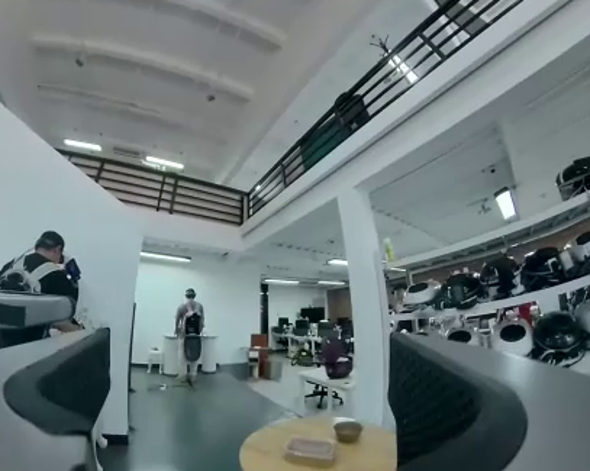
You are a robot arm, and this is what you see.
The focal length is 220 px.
Which object lies further away from the lens, the surface at 266,403 or the surface at 103,242?
the surface at 266,403

the depth at the surface at 165,307?
about 4.2m

the surface at 94,94 or the surface at 131,112 nearer to camera
the surface at 94,94

Estimate depth: the surface at 250,93.
about 5.2m

How far is the surface at 47,132 from where the picture was taken?
about 4.2m

Let me check the distance from the surface at 250,93 to the surface at 47,132.
about 7.4m

